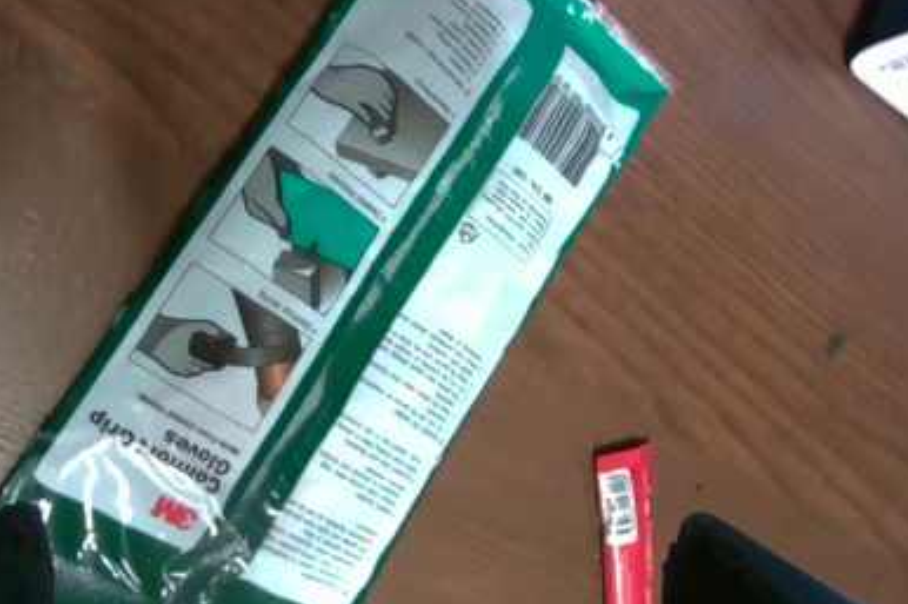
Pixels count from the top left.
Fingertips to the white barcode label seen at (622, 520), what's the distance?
Something like 280 millimetres.

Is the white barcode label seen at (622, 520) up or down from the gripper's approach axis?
Move down.

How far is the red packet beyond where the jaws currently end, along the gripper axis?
Looks like 201 millimetres.

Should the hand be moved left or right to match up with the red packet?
Looks like right.

